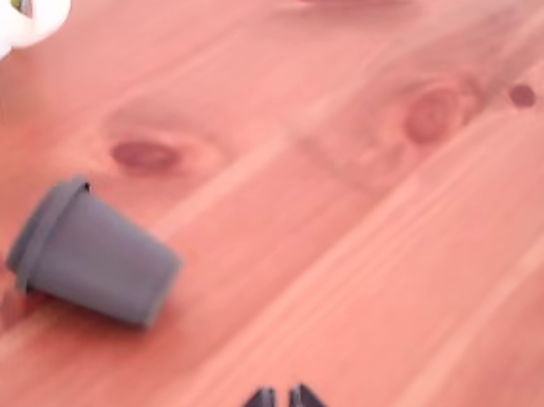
Question: Does the camera see the spot at pixel (402, 333) from a shorter distance than the spot at pixel (514, 111)?
Answer: yes

Question: What's the distance from my viewpoint to the spot at pixel (291, 71)? Give it in inches. A rough figure will do. Number only.
Answer: 13

Question: Give me the range from the camera to the spot at pixel (541, 284). Give it in inches. A rough figure will do. Number only.
Answer: 11

Question: What's the distance from my viewpoint to the spot at pixel (360, 50)? Give it in inches. A rough figure will do. Number only.
Answer: 13

Question: What depth does the camera see the spot at pixel (94, 38) at? Give it in inches. A rough figure will do. Number only.
Answer: 13

Question: Looking at this photo, what's the depth of the spot at pixel (242, 56)? Give it in inches. A rough figure will do. Number only.
Answer: 13

